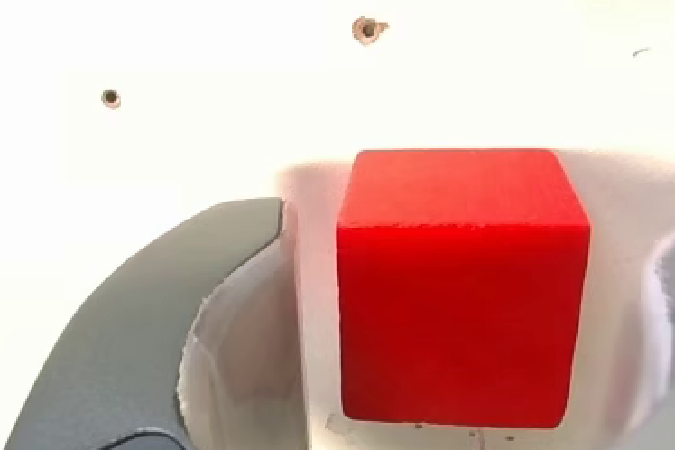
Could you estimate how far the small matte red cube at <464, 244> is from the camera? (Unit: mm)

The small matte red cube at <464, 244> lies at roughly 108 mm from the camera.

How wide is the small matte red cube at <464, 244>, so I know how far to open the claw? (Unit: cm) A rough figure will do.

To grasp the small matte red cube at <464, 244>, the gripper must open about 4 cm.

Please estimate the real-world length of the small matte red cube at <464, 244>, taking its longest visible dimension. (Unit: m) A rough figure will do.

The estimated length of the small matte red cube at <464, 244> is 0.05 m.

